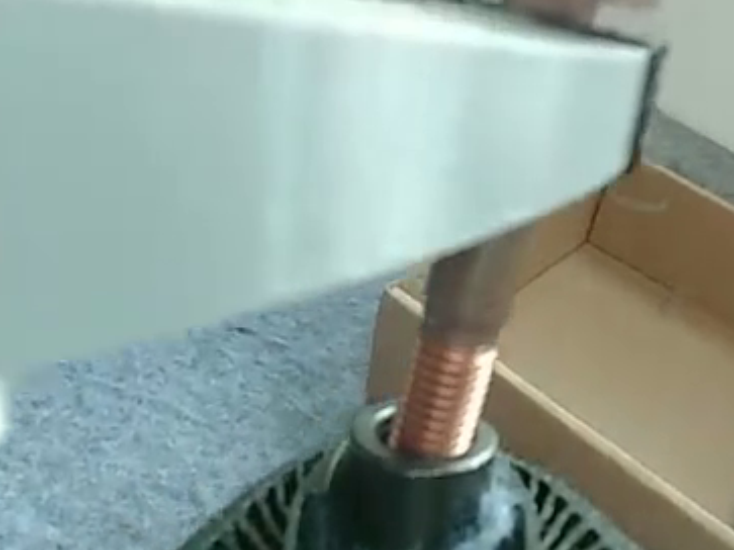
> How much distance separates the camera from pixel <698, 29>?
47.7 centimeters
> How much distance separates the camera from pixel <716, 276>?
36.0 centimeters
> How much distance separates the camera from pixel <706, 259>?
36.0 centimeters
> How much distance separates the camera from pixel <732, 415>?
32.9 centimeters
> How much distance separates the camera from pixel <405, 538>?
10.5 centimeters
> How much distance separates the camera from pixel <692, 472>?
30.7 centimeters
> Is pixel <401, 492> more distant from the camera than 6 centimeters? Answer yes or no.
yes
